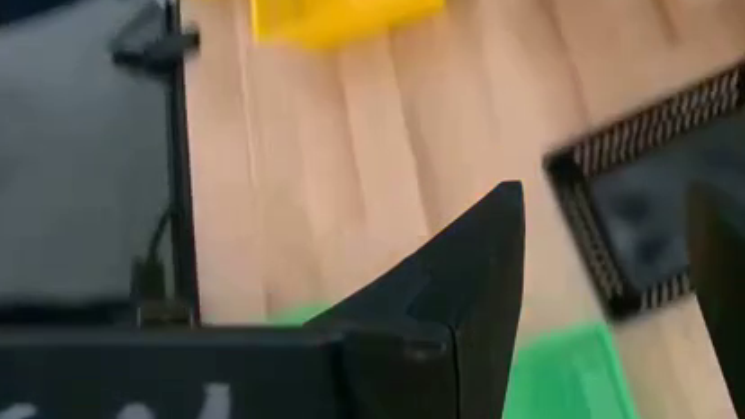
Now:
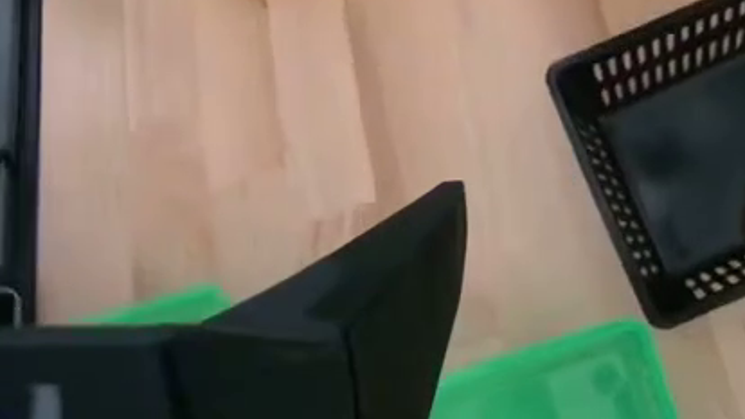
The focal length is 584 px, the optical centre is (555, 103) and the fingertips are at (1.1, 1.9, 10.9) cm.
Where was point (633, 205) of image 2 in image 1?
[607, 242]
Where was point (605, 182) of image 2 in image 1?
[586, 227]
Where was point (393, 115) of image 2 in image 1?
[440, 182]
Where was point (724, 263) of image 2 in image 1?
[670, 280]
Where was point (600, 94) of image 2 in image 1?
[582, 166]
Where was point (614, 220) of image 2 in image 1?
[591, 253]
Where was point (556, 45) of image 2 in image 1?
[554, 128]
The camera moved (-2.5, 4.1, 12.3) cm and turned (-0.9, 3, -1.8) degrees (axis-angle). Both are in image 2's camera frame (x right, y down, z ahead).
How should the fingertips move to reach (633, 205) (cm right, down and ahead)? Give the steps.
Match in image 1: (607, 242)
Lens distortion: small
Corrected for the turn = (607, 242) rotated by (0.9, -3, 1.8) degrees = (572, 233)
Disparity in x = 572 − 633 = -61 px
Pixels from centre = 572 − 555 = 17 px
Depth = (focal length × move right − pixels from centre × move ahead) / disparity = (584 × (-2.5) − 17 × 12.3) / (-61) = (-1460 − 209.1) / (-61) = -1669.1 / (-61) = 27.4 cm
Right of the camera = (x − centre x) × depth / focal length = (633 − 555) × 27.4 / 584 = 3.7 cm
Down from the camera = (y − centre y) × depth / focal length = (205 − 103) × 27.4 / 584 = 4.8 cm
From the fingertips = (right, down, depth) − fingertips = (3.7, 4.8, 27.4) − (1.1, 1.9, 10.9) = (2.6, 2.9, 16.5) cm
Between the fingers? no
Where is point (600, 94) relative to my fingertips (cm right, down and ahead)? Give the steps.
Match in image 1: (582, 166)
Lens distortion: small
Corrected for the turn = (582, 166) rotated by (0.9, -3, 1.8) degrees = (550, 157)
Disparity in y = 157 − 94 = 63 px
Pixels from centre = 157 − 103 = 54 px
Depth = (focal length × move down − pixels from centre × move ahead) / disparity = (584 × 4.1 − 54 × 12.3) / 63 = (2394.4 − 664.2) / 63 = 1730.2 / 63 = 27.5 cm
Right of the camera = (x − centre x) × depth / focal length = (600 − 555) × 27.5 / 584 = 2.1 cm
Down from the camera = (y − centre y) × depth / focal length = (94 − 103) × 27.5 / 584 = -0.4 cm
From the fingertips = (right, down, depth) − fingertips = (2.1, -0.4, 27.5) − (1.1, 1.9, 10.9) = (1.0, -2.3, 16.6) cm
Between the fingers? no
